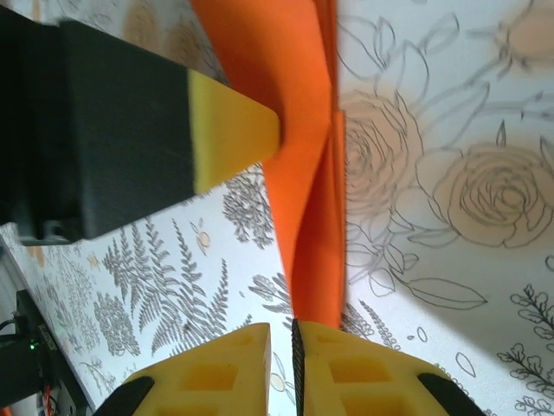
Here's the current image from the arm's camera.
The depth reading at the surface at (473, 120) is 0.087 m.
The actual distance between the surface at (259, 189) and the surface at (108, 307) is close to 0.194 m.
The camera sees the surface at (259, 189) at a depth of 0.140 m.
